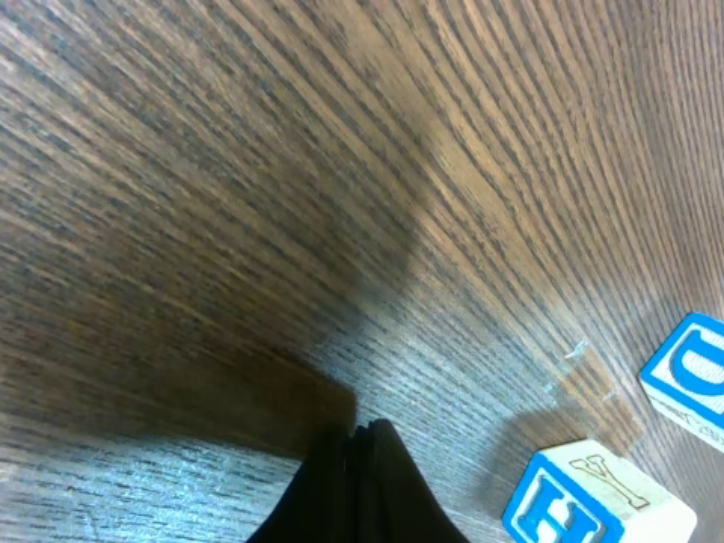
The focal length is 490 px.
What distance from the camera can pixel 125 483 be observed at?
0.250 feet

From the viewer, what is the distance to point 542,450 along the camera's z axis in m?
0.146

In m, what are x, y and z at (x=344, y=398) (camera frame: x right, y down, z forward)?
(-0.003, 0.024, 0.094)

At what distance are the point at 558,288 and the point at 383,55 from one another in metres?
0.073

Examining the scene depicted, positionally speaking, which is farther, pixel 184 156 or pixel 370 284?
pixel 370 284

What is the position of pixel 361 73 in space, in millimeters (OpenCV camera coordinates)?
(0, -27, 68)

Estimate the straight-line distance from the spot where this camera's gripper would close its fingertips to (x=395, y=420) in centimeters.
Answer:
1.3

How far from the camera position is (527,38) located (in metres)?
0.080

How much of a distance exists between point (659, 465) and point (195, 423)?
0.221 metres

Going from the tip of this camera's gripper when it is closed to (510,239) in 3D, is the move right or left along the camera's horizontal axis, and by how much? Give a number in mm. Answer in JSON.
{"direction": "right", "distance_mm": 31}

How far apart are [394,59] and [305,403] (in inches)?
2.34

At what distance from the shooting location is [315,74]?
0.212 ft

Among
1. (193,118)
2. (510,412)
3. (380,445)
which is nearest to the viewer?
(193,118)

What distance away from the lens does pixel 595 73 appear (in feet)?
0.300

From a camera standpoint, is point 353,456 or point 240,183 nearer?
point 240,183

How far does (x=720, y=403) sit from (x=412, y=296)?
0.116 m

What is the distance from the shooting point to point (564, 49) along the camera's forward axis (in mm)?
85

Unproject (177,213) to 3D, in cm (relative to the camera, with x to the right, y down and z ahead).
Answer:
(-2.4, -0.7, 6.3)

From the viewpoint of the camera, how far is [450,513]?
13.5 cm

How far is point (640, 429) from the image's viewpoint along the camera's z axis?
0.604ft

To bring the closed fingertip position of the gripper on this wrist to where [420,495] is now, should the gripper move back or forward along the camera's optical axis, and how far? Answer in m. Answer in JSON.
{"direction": "back", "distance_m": 0.031}

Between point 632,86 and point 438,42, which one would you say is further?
point 632,86

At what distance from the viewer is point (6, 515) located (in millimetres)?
68

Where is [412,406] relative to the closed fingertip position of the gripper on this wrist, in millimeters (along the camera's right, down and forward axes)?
(12, -5, 10)

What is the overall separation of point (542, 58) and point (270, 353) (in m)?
0.068

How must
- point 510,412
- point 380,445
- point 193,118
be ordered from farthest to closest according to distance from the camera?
point 510,412 → point 380,445 → point 193,118

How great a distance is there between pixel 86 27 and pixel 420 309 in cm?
6.8
